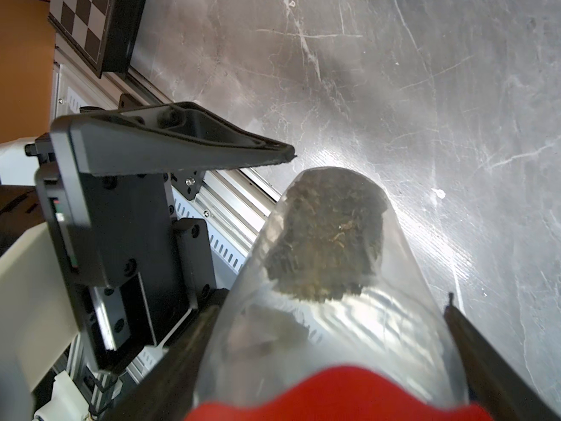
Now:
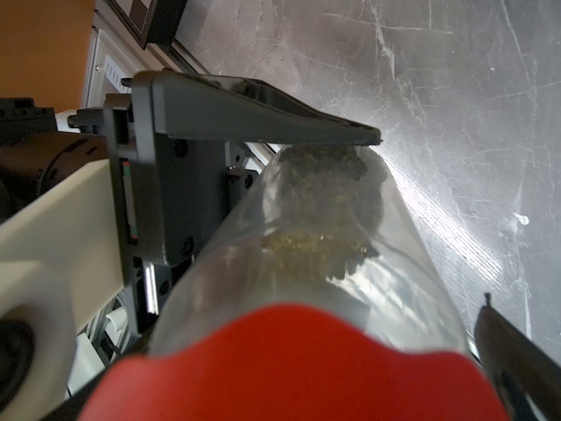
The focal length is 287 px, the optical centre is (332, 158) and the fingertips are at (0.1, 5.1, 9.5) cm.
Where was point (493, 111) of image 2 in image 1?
[402, 100]
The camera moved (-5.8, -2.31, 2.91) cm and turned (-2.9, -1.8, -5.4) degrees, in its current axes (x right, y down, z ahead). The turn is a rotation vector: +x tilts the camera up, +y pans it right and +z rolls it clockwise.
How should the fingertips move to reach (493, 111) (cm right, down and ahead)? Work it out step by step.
Same point in image 1: (402, 100)
Lens distortion: small
Corrected for the turn = (402, 100) rotated by (2.9, 1.8, 5.4) degrees = (418, 92)
Disparity in x = 418 - 493 = -75 px
Pixels from centre = 418 - 332 = 86 px
Depth = (focal length × move right - pixels from centre × move ahead) / disparity = (287 × (-5.8) - 86 × 2.91) / (-75) = (-1664.6 - 250.26) / (-75) = -1914.86 / (-75) = 25.5 cm
Right of the camera ≈ 14.3 cm
Down from the camera ≈ -3.9 cm
Offset = (right, down, depth) - fingertips = (14.3, -3.9, 25.5) - (0.1, 5.1, 9.5) = (14.2, -9.0, 16.0) cm
Between the fingers? no
